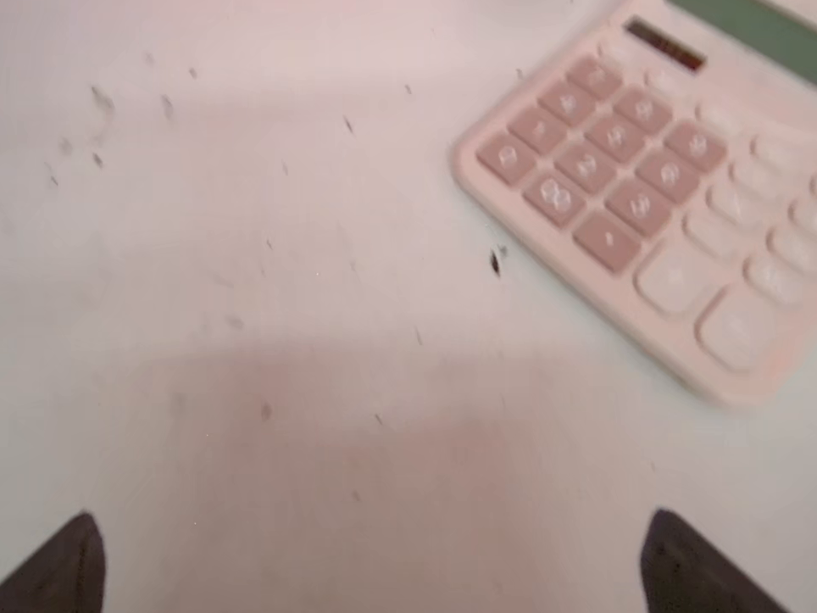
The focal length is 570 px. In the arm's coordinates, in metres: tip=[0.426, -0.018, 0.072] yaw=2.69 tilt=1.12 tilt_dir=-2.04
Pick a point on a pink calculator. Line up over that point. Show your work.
Pink calculator: at (719, 164)
Going straight down, the gripper lands at: (349, 594)
Error right in the image ≈ 0.129 m
Error up in the image ≈ 0.118 m
Image right, in the arm's axes = (cos(yaw), sin(yaw)) = (cos(2.69), sin(2.69)) = (-0.900, 0.436)
Image up, in the arm's axes = (-sin(yaw), cos(yaw)) = (-0.436, -0.900)
Move = error right * image right + error up * image up = 0.129 * (-0.900, 0.436) + 0.118 * (-0.436, -0.900) = (-0.168, -0.050) m
New position = tip + move = (0.426, -0.018) + (-0.168, -0.050) = (0.258, -0.068) m
Distance to move = sqrt((-0.168)^2 + (-0.050)^2) = 0.175 m
Lined up before moving (within 0.02 m)? 0.175 >= 0.02, so no
